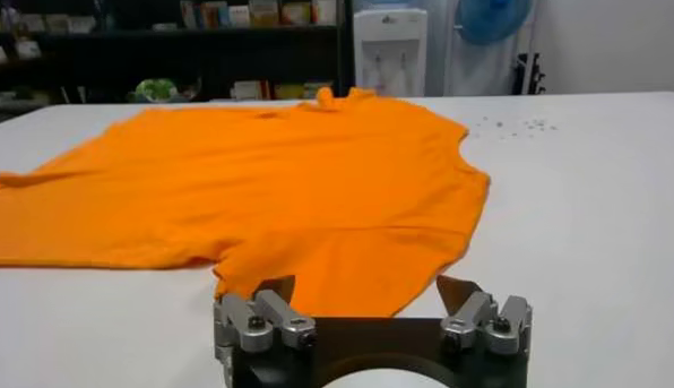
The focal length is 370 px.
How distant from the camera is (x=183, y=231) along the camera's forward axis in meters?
0.331

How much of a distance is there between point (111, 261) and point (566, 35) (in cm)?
208.7

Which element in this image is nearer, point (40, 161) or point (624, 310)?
point (624, 310)

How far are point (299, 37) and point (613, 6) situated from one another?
1.489 metres

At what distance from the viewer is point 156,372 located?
8.26 inches

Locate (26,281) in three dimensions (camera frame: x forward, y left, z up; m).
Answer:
(0.290, 0.239, -0.067)

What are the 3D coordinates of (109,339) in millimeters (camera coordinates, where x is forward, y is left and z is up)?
(233, 142, -91)

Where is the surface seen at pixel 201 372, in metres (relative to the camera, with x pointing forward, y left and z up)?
(0.207, 0.075, -0.099)

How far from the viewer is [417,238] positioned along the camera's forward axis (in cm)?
29.4

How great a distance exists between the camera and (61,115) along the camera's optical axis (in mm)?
708

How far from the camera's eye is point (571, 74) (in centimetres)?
180.5

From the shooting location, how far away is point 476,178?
37.6 cm

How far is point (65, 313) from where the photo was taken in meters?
0.256

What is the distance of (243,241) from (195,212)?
3.31 inches

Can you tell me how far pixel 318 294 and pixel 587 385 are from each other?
159 millimetres

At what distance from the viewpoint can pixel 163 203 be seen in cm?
37.8

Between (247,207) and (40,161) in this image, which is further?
(40,161)

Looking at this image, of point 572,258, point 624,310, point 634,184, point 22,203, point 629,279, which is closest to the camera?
point 624,310

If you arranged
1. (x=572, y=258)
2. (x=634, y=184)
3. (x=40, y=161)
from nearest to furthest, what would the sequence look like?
(x=572, y=258)
(x=634, y=184)
(x=40, y=161)

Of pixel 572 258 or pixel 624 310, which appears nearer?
pixel 624 310

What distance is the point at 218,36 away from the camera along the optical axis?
1969 mm

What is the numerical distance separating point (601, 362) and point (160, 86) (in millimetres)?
2087

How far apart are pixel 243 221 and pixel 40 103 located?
2.490 metres
